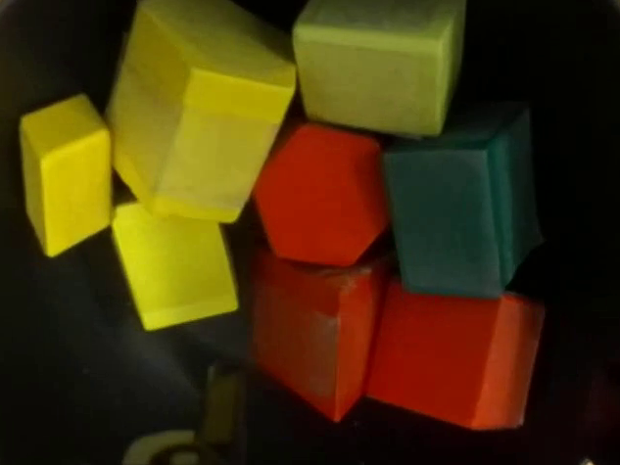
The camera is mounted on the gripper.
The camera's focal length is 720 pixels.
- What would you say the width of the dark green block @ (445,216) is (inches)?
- Approximately 1.5 inches.
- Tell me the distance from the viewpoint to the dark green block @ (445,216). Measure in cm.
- Approximately 17.2 centimeters.
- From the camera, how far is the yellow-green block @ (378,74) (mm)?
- Approximately 160 millimeters.
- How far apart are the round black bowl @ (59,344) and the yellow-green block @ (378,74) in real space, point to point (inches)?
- Approximately 4.3 inches.
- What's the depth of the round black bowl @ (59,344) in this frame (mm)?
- Approximately 199 millimeters.
